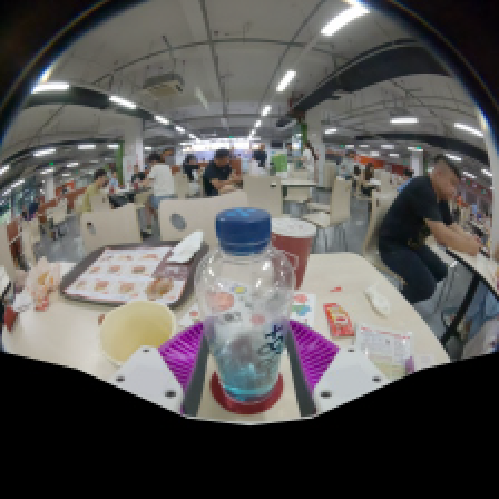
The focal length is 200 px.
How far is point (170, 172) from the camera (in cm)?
233.6
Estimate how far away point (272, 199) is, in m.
1.63
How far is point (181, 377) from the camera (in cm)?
7.4
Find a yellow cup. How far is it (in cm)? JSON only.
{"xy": [137, 324], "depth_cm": 18.8}
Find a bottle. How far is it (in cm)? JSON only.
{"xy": [246, 288], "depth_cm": 9.1}
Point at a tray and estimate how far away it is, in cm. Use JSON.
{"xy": [90, 261], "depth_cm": 45.4}
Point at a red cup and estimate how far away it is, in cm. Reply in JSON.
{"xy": [295, 237], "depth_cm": 31.5}
